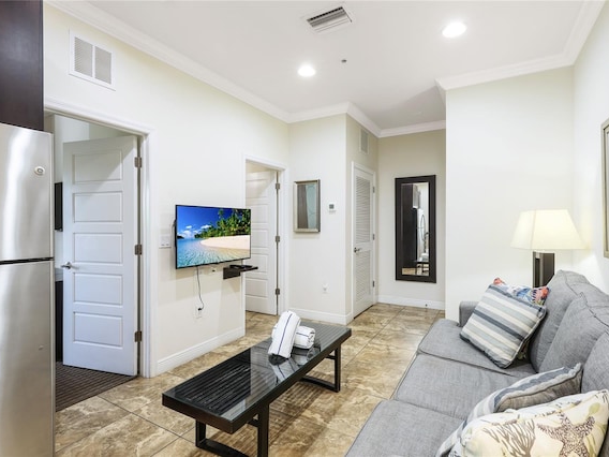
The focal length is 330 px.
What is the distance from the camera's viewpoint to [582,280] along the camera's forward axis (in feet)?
6.70

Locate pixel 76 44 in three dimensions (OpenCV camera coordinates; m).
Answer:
(-1.59, -1.29, 2.35)

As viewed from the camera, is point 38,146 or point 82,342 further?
point 82,342

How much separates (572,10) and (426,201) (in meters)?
2.91

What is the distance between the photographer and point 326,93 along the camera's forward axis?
3.84 m

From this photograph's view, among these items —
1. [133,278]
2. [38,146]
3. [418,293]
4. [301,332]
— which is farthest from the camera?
[418,293]

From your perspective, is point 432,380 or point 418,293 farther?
point 418,293

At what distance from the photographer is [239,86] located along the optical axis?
3.64 meters

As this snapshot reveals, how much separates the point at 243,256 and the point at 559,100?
136 inches

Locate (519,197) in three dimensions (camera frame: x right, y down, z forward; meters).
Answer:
(2.09, -0.30, 3.15)

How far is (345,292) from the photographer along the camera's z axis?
4276mm

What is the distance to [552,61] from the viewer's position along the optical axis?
2967 mm

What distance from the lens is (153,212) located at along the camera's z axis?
2.87 meters

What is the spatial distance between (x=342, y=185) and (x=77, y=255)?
2.93 metres

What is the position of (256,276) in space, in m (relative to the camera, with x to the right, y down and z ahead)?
(-0.69, 0.70, 4.83)

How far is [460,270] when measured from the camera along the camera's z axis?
342 centimetres

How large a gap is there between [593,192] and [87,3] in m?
3.89

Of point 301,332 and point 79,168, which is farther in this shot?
point 79,168

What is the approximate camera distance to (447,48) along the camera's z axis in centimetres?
284

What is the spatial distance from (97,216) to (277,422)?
229cm

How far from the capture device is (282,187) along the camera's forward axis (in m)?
4.60

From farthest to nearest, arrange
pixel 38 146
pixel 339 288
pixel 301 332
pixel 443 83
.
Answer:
pixel 339 288 > pixel 443 83 > pixel 301 332 > pixel 38 146

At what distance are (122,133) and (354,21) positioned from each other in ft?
7.46
